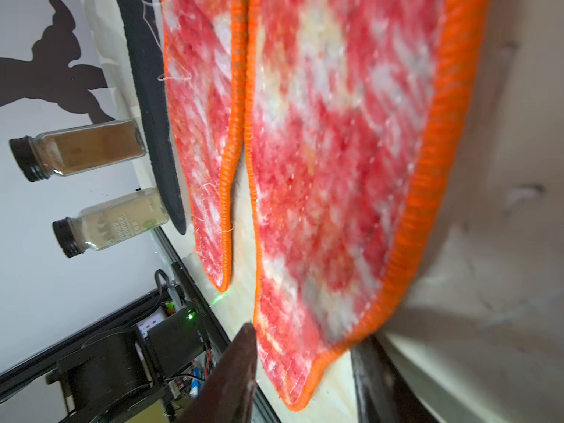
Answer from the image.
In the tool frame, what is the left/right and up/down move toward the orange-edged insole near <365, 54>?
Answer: 0.5 inches right, 3.5 inches up.
